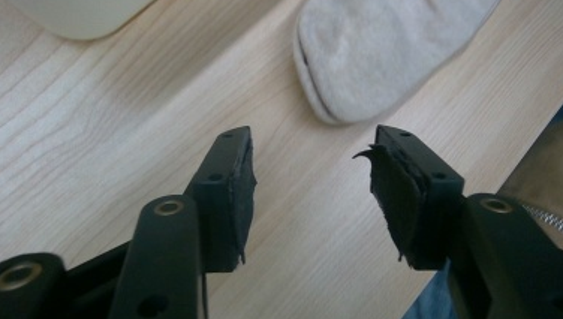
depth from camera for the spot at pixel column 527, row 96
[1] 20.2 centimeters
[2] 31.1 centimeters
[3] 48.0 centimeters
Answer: 1
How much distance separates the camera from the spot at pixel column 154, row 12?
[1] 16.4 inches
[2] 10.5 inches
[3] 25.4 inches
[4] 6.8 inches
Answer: 4
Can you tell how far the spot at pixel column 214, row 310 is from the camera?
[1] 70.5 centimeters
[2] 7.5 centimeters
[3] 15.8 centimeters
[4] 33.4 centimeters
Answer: 3
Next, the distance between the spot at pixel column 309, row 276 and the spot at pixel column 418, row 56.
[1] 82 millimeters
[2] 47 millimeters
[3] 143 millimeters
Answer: 3
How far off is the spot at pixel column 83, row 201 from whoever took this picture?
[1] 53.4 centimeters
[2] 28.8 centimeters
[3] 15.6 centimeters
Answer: 3
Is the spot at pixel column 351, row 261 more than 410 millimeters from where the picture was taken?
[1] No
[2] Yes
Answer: 1
